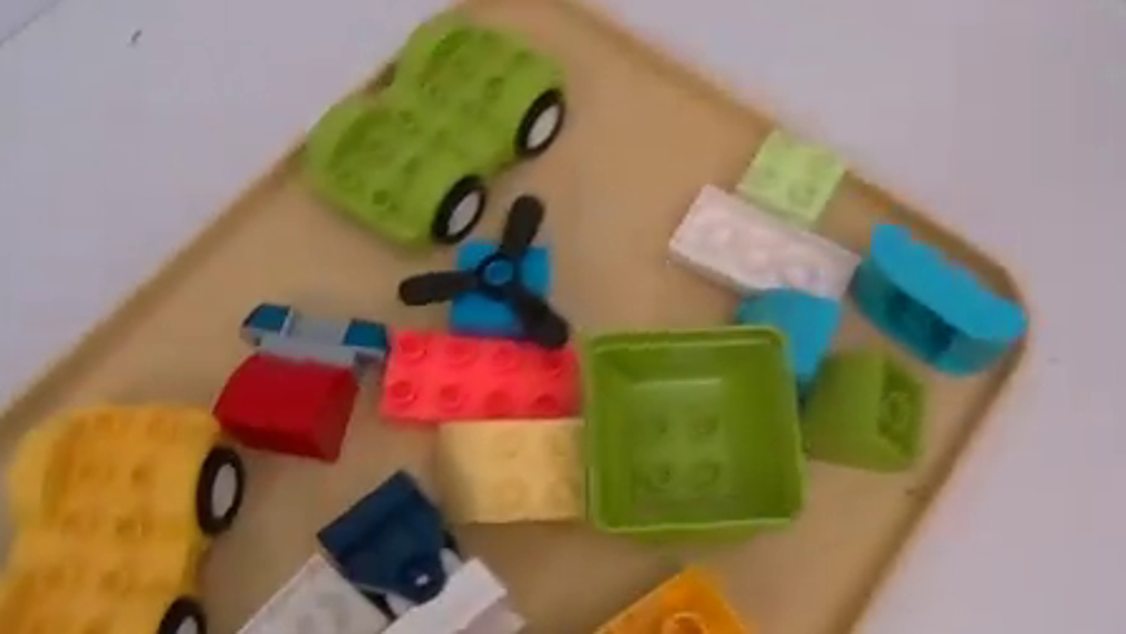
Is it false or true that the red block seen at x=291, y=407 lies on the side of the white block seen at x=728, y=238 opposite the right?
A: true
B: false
A: true
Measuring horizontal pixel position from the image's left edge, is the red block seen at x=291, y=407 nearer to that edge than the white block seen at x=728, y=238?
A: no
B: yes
B: yes
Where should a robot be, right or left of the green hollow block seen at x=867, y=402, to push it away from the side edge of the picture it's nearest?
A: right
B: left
A: right
